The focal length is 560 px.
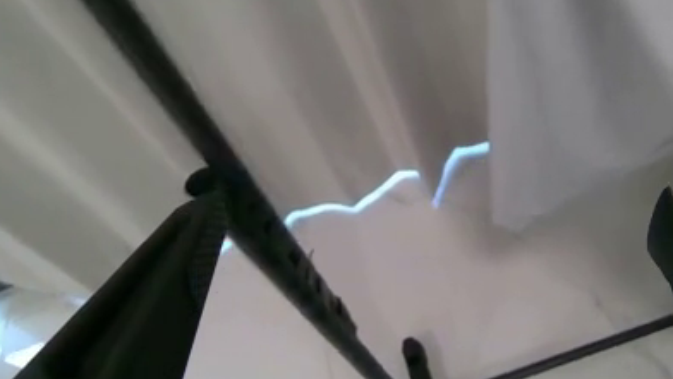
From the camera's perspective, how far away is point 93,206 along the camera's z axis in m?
1.214

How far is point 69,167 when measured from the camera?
1118 millimetres

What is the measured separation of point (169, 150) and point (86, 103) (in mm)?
160

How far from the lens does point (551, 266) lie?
1049 millimetres

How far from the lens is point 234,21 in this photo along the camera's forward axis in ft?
3.208

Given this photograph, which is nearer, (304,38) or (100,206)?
(304,38)

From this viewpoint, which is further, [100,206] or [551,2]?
[100,206]

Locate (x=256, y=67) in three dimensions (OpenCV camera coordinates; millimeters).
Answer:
(-140, -219, 1047)

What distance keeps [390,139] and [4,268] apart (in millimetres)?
905

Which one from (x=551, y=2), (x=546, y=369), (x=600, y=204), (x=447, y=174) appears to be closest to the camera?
(x=551, y=2)

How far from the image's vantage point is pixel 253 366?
1138 millimetres

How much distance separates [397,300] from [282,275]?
2.350ft

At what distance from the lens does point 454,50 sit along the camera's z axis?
41.95 inches

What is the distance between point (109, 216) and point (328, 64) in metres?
0.580

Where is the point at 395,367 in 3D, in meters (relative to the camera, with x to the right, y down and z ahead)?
(0.114, 0.339, 1.035)

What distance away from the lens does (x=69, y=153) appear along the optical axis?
3.588 ft

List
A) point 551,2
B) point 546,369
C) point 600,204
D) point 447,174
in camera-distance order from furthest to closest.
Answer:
point 447,174 → point 600,204 → point 546,369 → point 551,2

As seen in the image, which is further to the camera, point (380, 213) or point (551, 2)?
point (380, 213)

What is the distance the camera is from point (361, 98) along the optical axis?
3.750ft

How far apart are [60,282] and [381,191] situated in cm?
76.2

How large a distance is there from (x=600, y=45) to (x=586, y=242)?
660 millimetres

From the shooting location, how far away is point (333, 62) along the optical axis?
1.069 metres

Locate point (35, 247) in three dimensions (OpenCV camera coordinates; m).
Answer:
(-0.623, 0.124, 1.218)
